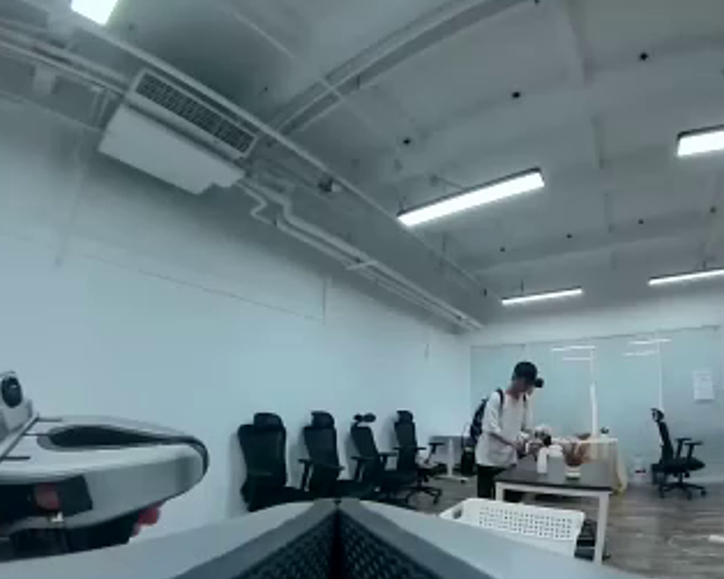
Measure how far the spot at (x=483, y=125) and the basket located at (x=526, y=520) are from each other.
Answer: ~301cm
Along the viewing direction, how far away is the spot at (x=418, y=340)?
Answer: ~521cm
Ranking the basket located at (x=526, y=520) and the spot at (x=556, y=183) by distance from the camera, which comes out farther?
Answer: The spot at (x=556, y=183)
What's the extra depth of the spot at (x=254, y=411) beyond the spot at (x=160, y=247)?
Answer: ~38cm
